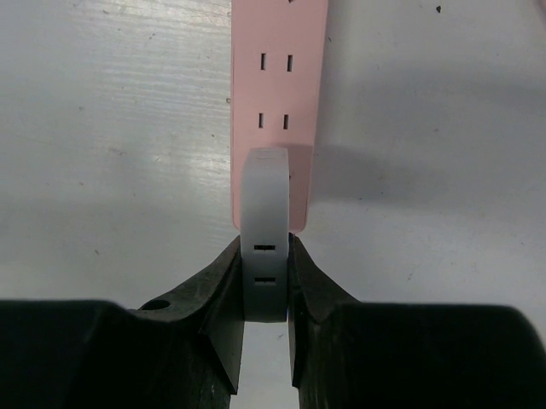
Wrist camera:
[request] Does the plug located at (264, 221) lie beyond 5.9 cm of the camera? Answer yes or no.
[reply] yes
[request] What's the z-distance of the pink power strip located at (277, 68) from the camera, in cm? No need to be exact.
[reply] 16
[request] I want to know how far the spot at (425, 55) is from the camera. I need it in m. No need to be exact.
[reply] 0.18
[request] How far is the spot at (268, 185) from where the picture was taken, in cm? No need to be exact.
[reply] 11
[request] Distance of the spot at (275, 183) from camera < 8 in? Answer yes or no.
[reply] yes
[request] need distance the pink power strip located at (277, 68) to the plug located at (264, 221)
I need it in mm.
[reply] 85
